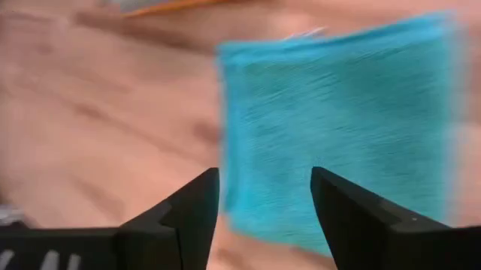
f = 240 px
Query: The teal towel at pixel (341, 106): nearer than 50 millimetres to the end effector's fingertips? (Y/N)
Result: N
